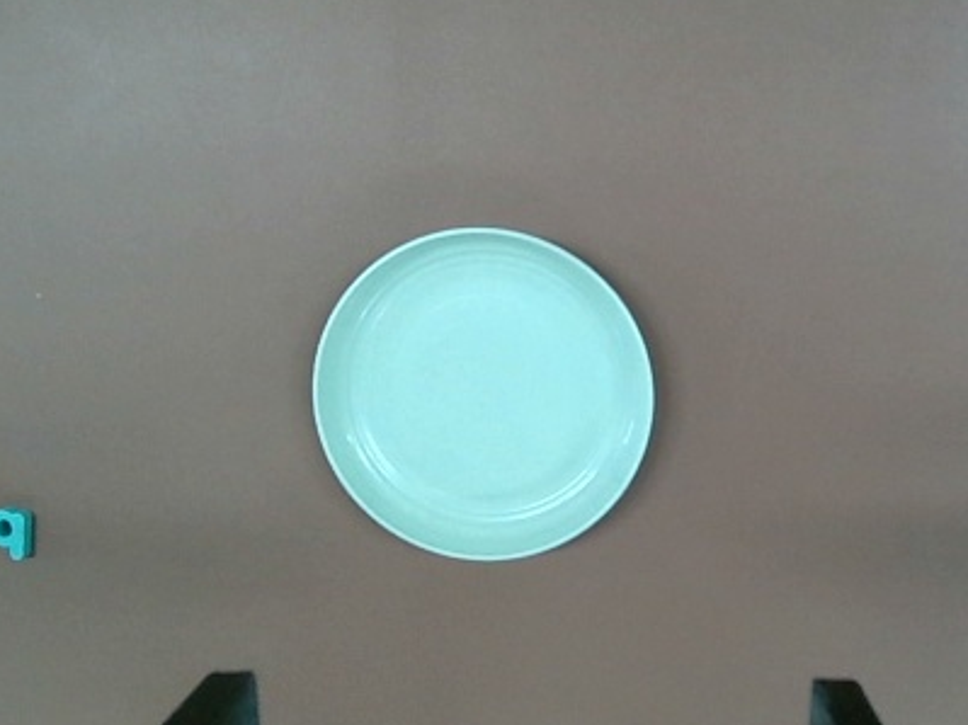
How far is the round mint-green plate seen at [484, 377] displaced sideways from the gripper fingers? 0.058 m left
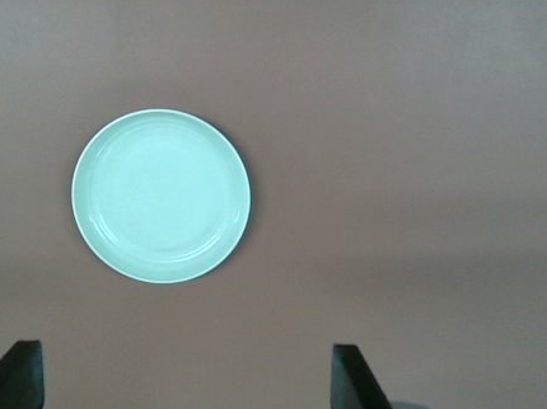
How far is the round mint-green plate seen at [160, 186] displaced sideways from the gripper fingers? 0.058 m left
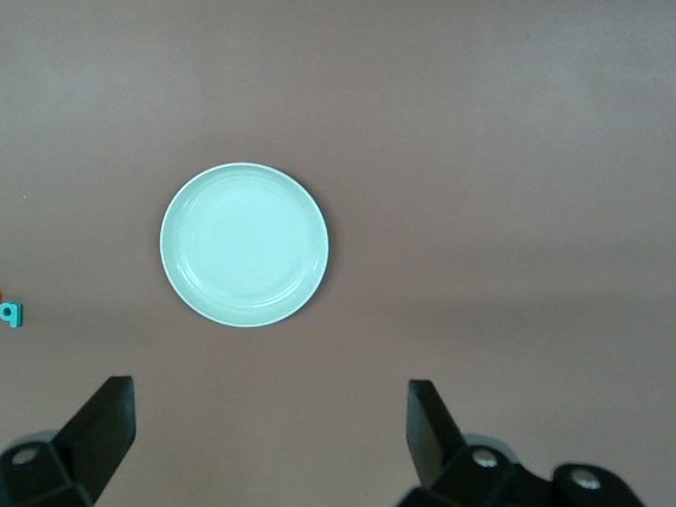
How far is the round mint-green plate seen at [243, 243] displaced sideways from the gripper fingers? 0.061 m left
